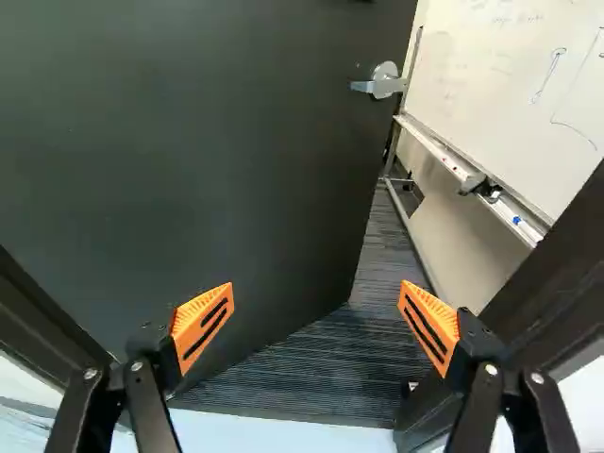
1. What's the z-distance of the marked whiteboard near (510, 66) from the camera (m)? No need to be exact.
Roughly 0.79 m
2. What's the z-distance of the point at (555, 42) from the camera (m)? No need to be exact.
Roughly 0.61 m
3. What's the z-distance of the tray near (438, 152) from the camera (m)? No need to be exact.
Roughly 1.18 m
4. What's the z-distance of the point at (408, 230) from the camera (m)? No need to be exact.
Roughly 1.63 m
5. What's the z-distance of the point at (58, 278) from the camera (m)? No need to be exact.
Roughly 0.44 m
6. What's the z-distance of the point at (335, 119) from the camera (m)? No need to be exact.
Roughly 0.58 m
